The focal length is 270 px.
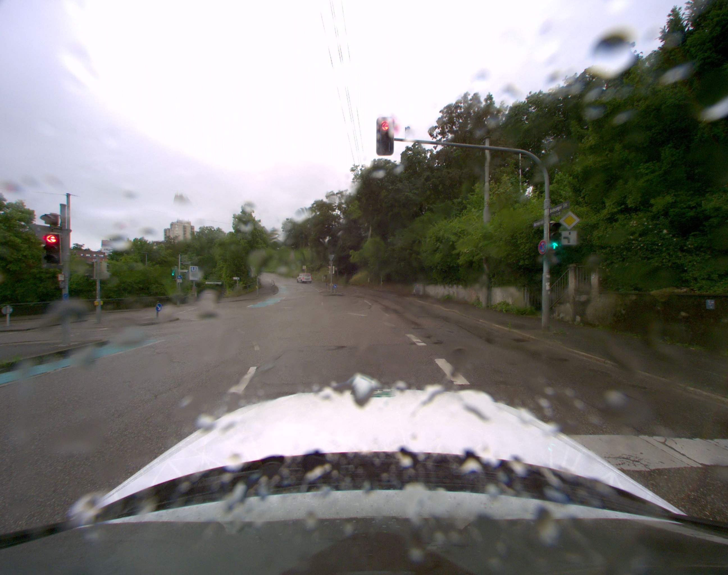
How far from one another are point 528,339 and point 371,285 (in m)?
33.3

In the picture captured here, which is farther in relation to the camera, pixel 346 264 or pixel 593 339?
pixel 346 264

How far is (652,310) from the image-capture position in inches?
270

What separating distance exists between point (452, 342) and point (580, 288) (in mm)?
5543

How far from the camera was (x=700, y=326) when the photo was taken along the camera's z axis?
586 centimetres

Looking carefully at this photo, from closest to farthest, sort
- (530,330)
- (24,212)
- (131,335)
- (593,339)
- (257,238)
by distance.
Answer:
(593,339) < (530,330) < (131,335) < (24,212) < (257,238)

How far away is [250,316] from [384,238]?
26850mm

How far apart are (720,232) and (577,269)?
3.46m

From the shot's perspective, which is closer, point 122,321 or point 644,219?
point 644,219

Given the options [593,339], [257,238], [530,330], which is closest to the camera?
[593,339]

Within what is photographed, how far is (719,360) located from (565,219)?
14.9 feet

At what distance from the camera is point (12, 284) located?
21.1 meters

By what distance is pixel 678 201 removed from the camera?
670cm

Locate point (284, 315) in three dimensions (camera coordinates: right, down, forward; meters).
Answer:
(-4.20, 1.46, 13.58)

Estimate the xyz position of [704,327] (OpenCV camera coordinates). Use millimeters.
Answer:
(7130, 878, 5787)

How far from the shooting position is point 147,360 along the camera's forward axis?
19.9ft

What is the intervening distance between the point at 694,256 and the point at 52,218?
53.2 feet

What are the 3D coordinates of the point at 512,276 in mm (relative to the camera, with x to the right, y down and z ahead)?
(6797, -450, 12862)

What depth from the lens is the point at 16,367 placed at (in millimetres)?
6087

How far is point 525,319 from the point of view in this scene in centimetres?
1039

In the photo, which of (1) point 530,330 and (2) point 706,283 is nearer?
(2) point 706,283

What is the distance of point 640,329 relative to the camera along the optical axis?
7.14 metres

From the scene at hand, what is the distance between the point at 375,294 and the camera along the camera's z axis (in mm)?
30138
